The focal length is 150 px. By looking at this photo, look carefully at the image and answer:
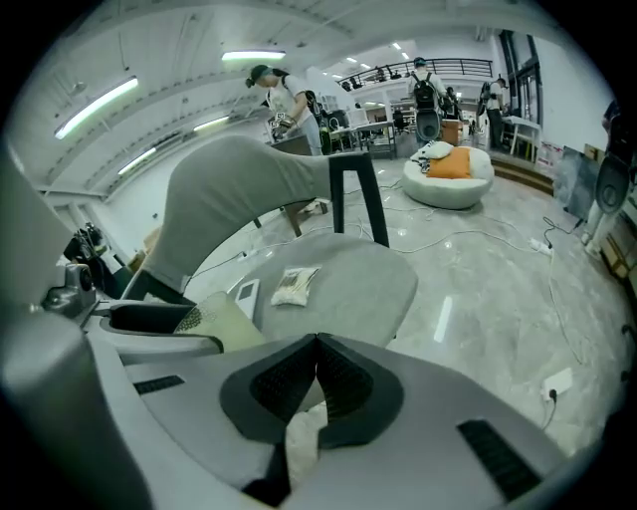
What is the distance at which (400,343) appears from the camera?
0.52 metres

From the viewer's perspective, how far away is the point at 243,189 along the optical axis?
389 mm

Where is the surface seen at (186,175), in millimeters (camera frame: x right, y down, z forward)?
(-353, -232, 297)

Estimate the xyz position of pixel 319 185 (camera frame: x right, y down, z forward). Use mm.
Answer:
(7, -200, 372)

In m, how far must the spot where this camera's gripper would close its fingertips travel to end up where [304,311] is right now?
0.15

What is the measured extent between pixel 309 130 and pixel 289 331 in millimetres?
1600

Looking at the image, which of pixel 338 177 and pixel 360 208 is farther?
pixel 360 208

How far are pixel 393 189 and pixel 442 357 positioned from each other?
5.452 feet

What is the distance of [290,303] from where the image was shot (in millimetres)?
259

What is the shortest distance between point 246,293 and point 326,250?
21.3 cm

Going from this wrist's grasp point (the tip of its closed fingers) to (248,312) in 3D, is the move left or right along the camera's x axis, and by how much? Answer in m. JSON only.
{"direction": "left", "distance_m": 0.124}

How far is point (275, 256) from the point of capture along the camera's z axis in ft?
1.40

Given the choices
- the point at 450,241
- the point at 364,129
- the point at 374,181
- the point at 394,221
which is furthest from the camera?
the point at 364,129

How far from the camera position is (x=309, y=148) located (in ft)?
3.59

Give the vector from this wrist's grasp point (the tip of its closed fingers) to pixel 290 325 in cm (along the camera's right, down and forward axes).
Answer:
(-3.9, 5.4, 13.4)

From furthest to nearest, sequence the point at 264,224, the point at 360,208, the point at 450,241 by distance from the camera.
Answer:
the point at 264,224 > the point at 360,208 > the point at 450,241

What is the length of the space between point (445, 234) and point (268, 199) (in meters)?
1.11

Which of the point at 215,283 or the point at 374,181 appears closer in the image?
the point at 374,181

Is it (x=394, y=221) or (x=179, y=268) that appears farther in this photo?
(x=394, y=221)

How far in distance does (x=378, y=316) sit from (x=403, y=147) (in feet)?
13.35

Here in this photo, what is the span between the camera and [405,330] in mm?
552

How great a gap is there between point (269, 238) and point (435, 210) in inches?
61.54

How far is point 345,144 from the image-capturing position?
10.480 feet

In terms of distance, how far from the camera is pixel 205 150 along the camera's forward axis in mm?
310

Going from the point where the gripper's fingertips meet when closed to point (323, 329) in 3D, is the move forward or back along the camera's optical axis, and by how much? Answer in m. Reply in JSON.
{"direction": "forward", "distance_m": 0.113}

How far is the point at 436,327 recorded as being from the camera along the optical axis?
51.1 cm

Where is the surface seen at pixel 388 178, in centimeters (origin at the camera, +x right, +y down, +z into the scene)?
(97.8, -114.0, 180.5)
